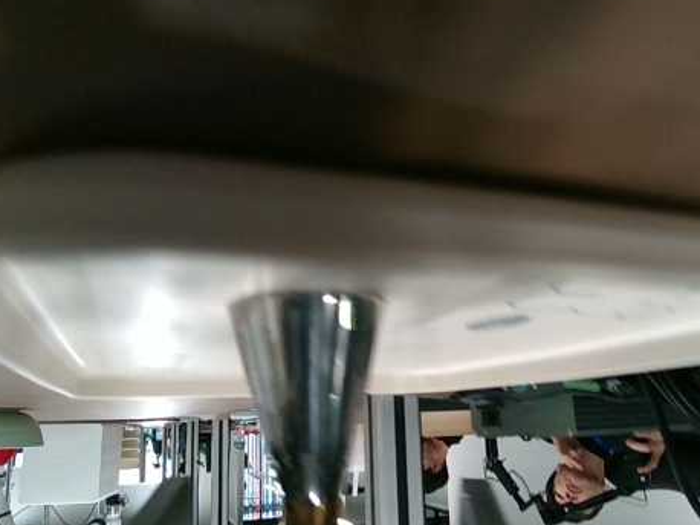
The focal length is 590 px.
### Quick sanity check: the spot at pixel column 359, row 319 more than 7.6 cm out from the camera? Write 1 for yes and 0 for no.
1

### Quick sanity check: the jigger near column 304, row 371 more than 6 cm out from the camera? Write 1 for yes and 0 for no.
1

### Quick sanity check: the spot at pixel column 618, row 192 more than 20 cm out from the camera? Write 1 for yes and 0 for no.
0

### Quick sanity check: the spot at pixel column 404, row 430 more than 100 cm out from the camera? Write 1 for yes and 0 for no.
0

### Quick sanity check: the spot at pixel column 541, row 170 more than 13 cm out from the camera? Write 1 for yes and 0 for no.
0

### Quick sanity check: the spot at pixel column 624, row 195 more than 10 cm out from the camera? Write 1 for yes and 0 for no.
0

